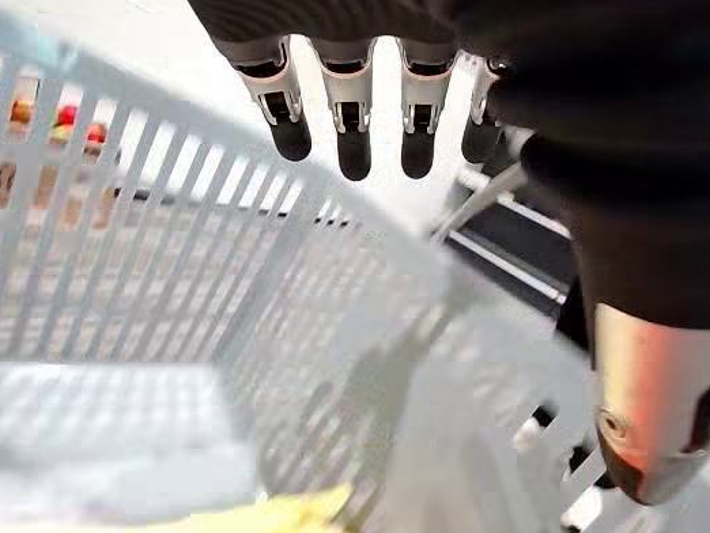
<question>Which of the spot at pixel <212, 227> or the spot at pixel <627, 359> is the shorter distance from the camera?</question>
<answer>the spot at pixel <627, 359></answer>
<question>Tell me which of the spot at pixel <476, 442> and the spot at pixel <638, 152> is more distant from the lens.</question>
<answer>the spot at pixel <476, 442></answer>
<question>Find the depth of the spot at pixel <309, 373>.</question>
<answer>28.7 cm</answer>
<question>How far apart, point to point, are the spot at pixel <430, 129> and the spot at pixel <406, 143>?</question>
<answer>1.4 cm</answer>
